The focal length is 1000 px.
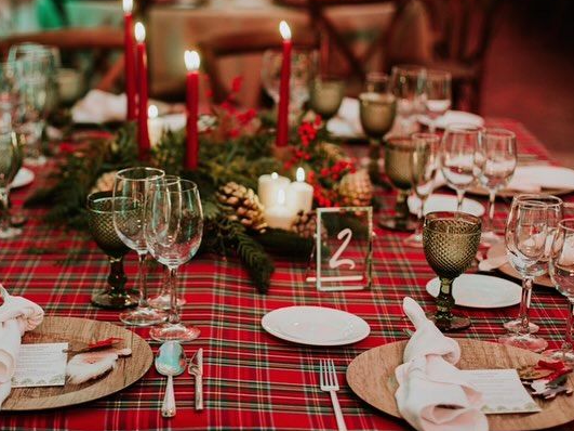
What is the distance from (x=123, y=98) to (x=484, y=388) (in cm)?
189

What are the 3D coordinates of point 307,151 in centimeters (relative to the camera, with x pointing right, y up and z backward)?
(4, 13, -211)

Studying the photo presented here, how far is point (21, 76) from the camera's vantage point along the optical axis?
99.2 inches

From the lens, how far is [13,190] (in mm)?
2278

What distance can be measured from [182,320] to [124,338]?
145 millimetres

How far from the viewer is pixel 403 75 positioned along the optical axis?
252 cm

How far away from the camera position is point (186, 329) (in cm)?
153

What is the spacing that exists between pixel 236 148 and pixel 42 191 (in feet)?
1.43

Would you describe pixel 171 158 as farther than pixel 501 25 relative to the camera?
No

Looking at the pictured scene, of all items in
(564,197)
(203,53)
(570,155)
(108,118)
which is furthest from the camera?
(570,155)

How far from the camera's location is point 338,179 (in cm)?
205

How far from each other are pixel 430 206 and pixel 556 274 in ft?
2.28

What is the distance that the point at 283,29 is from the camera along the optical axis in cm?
207

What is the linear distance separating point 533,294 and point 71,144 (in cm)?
136

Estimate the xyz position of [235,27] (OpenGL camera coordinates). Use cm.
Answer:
(-24, 86, -461)

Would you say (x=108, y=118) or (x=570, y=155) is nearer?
(x=108, y=118)

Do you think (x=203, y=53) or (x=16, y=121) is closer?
(x=16, y=121)

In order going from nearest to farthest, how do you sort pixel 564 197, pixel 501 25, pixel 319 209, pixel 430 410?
pixel 430 410, pixel 319 209, pixel 564 197, pixel 501 25

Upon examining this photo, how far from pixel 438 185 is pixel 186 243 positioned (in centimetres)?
99

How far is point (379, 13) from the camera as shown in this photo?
4.96 meters

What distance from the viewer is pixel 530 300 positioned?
1.69 meters

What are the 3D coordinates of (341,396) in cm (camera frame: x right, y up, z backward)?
(7, -24, -135)

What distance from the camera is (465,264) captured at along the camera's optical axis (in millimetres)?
1557
